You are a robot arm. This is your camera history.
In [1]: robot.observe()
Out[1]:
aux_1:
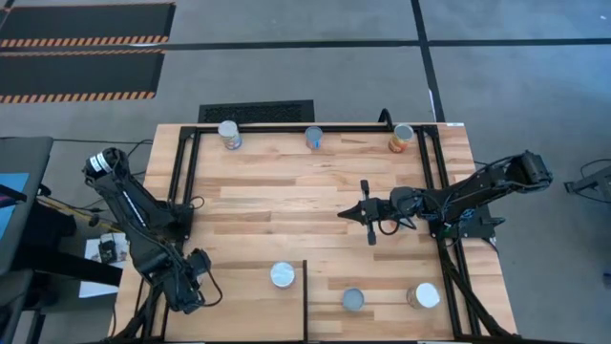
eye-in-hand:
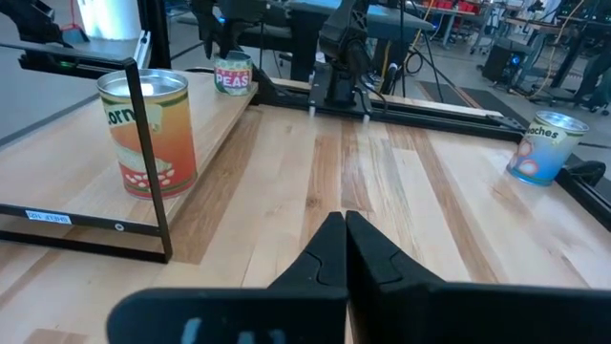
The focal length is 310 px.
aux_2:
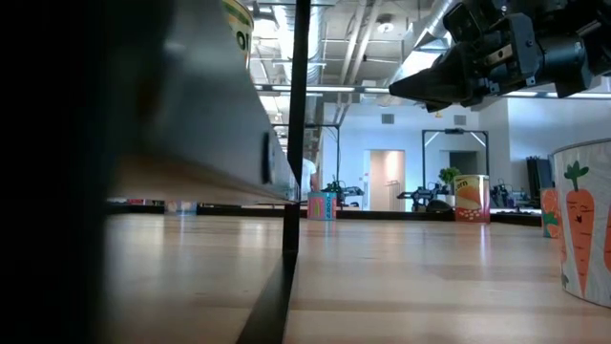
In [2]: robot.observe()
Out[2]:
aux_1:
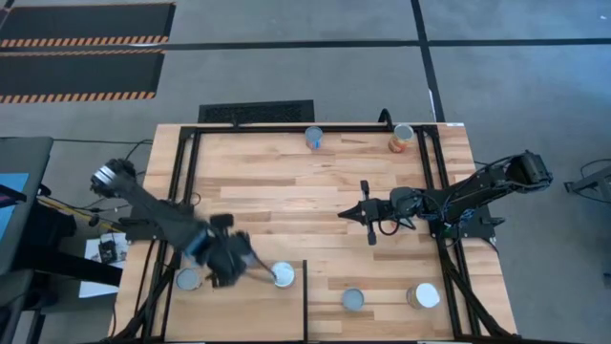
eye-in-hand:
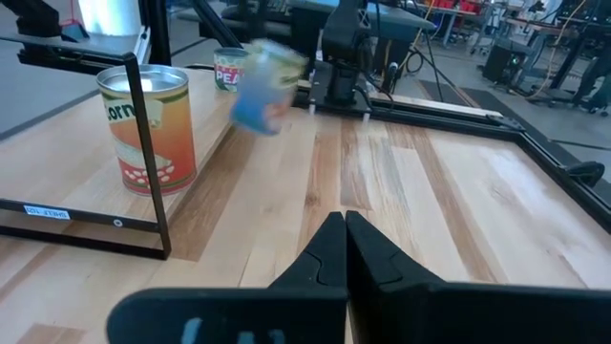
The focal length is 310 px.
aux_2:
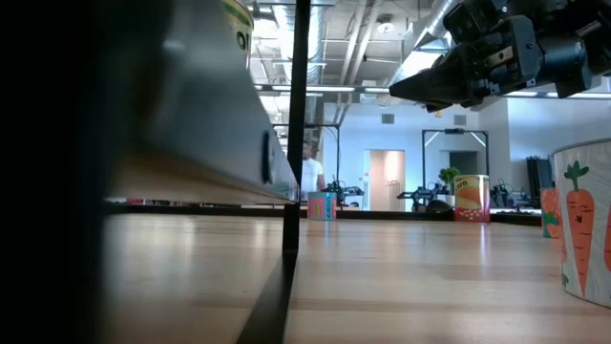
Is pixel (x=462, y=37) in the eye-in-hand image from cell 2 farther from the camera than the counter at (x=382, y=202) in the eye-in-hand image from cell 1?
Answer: Yes
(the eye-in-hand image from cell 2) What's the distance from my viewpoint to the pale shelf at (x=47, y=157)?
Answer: Approximately 305 mm
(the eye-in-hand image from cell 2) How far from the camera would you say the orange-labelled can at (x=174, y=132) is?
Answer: Approximately 259 mm
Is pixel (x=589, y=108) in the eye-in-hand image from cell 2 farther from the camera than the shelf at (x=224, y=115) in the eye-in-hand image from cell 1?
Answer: Yes
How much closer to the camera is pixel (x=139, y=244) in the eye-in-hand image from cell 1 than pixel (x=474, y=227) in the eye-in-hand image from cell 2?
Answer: 98 mm
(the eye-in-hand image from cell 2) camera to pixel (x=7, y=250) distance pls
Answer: Approximately 265 mm
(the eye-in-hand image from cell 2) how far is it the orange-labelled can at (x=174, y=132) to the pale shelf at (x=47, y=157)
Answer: Approximately 155 mm
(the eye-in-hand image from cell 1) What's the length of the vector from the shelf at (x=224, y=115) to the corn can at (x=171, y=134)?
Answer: Approximately 198 mm
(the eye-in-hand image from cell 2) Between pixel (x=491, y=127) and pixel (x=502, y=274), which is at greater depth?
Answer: Pixel (x=491, y=127)
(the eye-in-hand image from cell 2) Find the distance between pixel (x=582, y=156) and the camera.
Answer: Approximately 2691 mm
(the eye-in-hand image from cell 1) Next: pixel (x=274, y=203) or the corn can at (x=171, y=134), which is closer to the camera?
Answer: The corn can at (x=171, y=134)
